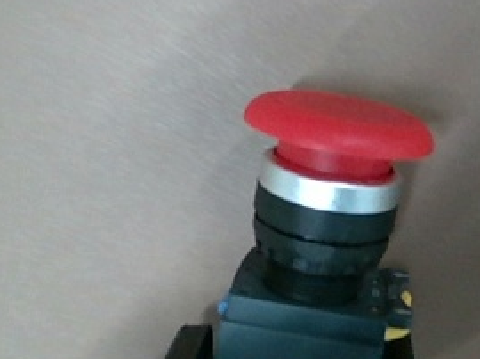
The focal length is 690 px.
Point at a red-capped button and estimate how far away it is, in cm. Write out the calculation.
Pixel: (342, 137)
Edges: (248, 121), (431, 152)
Apparent size = sqrt((431 - 248)^2 + (152 - 121)^2) = 186 px
Real size: about 3.6 cm
Depth = focal length * real size / apparent size = 690 * 3.6 / 186 = 13.4 cm
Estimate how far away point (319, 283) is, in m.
0.14
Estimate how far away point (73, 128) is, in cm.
16.9
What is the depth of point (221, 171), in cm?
16.8
